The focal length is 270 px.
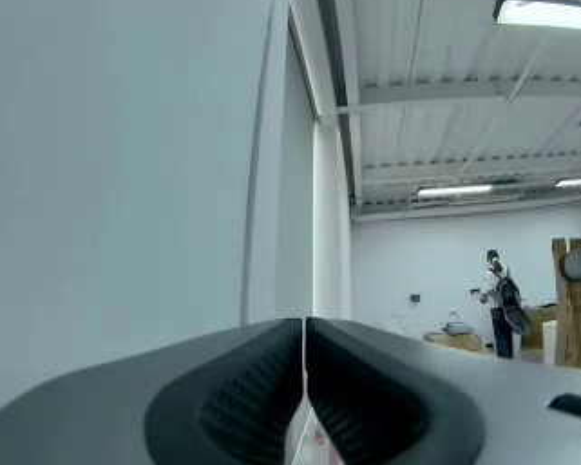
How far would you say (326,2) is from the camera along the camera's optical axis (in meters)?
1.441

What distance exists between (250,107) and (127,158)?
0.198 metres

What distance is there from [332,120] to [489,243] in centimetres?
444.7

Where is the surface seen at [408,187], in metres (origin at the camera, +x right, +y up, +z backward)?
(2.028, 0.746, -4.406)

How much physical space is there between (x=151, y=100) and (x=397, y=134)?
3.508 m

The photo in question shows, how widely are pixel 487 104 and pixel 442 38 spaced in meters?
1.220

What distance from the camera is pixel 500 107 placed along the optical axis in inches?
85.55

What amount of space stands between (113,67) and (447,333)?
12.268 feet

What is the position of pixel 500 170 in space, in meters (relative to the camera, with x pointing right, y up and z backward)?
(3.435, 0.908, -3.683)

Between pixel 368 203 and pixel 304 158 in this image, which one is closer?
pixel 304 158

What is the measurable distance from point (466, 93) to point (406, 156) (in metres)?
1.619

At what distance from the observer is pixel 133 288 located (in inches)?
5.34

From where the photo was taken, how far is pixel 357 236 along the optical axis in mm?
5367

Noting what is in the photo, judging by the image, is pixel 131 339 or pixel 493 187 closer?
pixel 131 339

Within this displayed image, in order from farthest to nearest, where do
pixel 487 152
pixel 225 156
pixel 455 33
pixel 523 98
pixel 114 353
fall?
1. pixel 487 152
2. pixel 523 98
3. pixel 455 33
4. pixel 225 156
5. pixel 114 353

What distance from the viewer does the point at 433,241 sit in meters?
4.981

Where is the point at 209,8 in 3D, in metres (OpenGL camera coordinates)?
(-0.075, 0.194, -0.187)

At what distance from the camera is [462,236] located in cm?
483.5

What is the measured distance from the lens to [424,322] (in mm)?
4905

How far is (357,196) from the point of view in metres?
4.562

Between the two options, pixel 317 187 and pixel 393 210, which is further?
pixel 393 210

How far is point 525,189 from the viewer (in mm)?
4296

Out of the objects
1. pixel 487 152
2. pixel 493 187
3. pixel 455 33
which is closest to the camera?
pixel 455 33
